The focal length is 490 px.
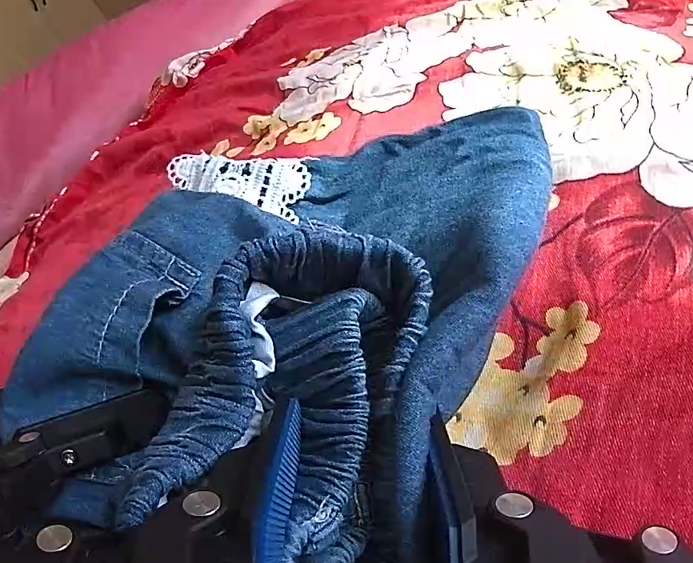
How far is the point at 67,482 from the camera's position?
118 mm

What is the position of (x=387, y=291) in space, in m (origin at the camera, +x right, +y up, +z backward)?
(0.011, -0.003, -0.132)

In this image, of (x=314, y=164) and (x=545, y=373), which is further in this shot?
(x=314, y=164)

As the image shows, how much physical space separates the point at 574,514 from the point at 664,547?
49 mm

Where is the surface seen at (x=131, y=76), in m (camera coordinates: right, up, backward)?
(-0.338, 0.322, -0.671)

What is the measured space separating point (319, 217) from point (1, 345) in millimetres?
327

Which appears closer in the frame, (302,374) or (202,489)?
(202,489)

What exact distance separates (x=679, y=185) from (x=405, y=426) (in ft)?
0.448

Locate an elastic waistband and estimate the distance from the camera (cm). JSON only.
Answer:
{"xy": [337, 339], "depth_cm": 12.0}

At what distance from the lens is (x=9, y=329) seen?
1.149 ft

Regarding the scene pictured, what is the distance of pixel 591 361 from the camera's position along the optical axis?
0.131 metres

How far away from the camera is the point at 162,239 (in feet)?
0.553

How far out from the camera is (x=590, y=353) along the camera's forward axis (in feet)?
0.434

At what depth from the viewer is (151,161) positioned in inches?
16.63

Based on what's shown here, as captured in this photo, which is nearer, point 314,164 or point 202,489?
point 202,489

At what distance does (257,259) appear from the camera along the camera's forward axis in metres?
0.136

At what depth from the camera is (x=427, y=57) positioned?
317mm

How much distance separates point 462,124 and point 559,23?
0.186m
